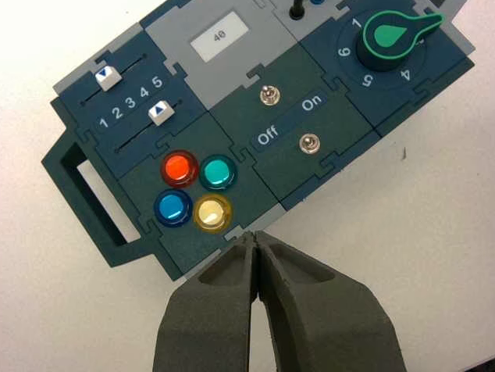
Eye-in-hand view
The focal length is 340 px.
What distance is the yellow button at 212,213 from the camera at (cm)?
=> Close to 26.3cm.
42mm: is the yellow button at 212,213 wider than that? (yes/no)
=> no
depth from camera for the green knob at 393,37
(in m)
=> About 0.259m from the camera.
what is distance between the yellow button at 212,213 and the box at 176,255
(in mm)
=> Approximately 45mm.
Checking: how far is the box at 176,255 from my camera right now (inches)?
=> Approximately 10.5in.
